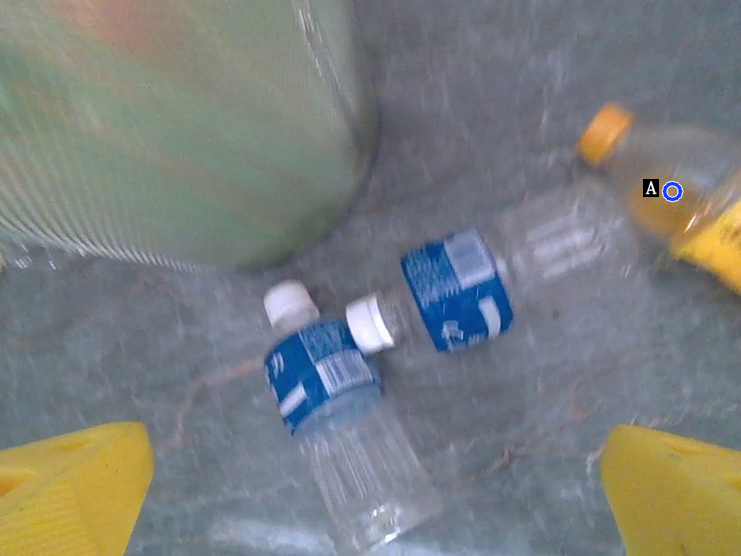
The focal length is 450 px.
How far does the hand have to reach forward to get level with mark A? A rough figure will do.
17 cm
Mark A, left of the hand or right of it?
right
